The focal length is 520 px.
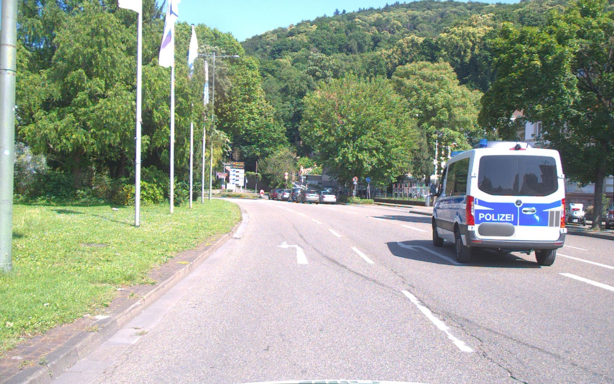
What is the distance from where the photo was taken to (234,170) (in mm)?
76909

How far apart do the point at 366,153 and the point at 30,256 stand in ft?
166

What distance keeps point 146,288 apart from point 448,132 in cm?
6911

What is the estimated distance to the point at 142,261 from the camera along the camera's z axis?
9215mm

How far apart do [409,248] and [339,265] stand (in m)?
3.57

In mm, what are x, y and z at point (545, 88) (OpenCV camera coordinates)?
(9749, -3984, 21558)

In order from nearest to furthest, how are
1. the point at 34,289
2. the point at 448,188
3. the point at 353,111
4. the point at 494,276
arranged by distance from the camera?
the point at 34,289 → the point at 494,276 → the point at 448,188 → the point at 353,111

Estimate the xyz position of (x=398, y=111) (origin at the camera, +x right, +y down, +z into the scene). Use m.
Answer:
(10.69, -9.16, 63.95)

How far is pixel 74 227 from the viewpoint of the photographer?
13.3 m

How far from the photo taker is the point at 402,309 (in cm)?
662

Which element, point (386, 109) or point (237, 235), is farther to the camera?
point (386, 109)

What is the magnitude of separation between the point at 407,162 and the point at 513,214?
60.7 metres

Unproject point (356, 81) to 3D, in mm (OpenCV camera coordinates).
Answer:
(5315, -12393, 62480)

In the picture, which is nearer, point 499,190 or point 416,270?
point 416,270

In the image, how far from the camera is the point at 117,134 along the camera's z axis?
79.3 ft

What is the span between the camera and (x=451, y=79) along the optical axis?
76.9 meters

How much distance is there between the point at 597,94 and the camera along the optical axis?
24.7m

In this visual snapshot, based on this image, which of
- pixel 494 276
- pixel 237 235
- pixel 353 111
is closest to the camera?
pixel 494 276

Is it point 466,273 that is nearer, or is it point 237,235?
point 466,273

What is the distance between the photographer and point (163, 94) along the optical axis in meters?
26.3

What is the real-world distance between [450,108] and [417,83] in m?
5.72

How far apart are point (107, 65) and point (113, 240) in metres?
14.8

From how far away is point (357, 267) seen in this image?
33.5 ft
